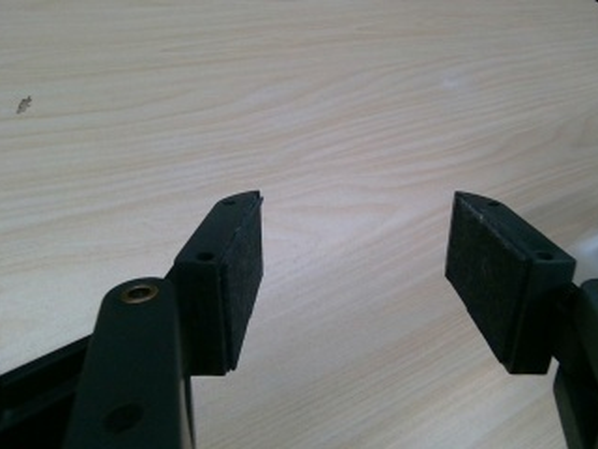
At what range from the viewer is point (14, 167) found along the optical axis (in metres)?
0.232

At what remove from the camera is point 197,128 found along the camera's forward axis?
270mm

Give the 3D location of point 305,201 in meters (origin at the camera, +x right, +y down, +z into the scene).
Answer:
(0.004, -0.014, 0.249)

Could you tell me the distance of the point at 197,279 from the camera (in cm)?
8.0

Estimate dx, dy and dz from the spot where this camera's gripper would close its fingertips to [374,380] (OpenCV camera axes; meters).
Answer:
(0.018, 0.074, 0.083)

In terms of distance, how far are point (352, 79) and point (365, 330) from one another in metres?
0.210

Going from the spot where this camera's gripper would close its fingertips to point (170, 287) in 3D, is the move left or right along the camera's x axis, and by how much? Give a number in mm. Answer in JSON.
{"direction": "left", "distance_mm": 42}

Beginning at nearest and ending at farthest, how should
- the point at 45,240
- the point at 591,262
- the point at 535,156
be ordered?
the point at 591,262, the point at 45,240, the point at 535,156

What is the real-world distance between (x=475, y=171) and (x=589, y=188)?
0.101 meters

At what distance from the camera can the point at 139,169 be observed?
24.4 centimetres

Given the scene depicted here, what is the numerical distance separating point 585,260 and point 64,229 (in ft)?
0.869

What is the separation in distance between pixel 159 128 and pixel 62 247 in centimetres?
9.6

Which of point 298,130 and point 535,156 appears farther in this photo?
point 535,156

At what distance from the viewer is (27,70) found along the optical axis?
0.275m

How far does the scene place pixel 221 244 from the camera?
85mm

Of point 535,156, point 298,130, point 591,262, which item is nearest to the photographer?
point 591,262

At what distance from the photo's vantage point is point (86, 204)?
0.226 metres

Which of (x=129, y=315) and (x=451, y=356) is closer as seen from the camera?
(x=129, y=315)

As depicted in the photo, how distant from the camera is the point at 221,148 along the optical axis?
263 millimetres

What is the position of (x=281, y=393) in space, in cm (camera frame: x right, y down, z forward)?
(-0.8, 7.7, 18.5)

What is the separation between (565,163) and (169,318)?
0.347 meters

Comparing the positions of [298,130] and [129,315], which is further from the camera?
[298,130]

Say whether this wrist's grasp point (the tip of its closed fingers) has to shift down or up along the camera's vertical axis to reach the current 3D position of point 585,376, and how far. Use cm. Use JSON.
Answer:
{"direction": "down", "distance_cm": 2.4}

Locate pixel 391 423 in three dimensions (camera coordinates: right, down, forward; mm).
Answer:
(43, 92, 184)

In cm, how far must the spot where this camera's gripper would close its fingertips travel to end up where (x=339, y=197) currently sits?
14.6

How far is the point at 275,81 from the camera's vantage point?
311 millimetres

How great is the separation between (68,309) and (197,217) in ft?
0.246
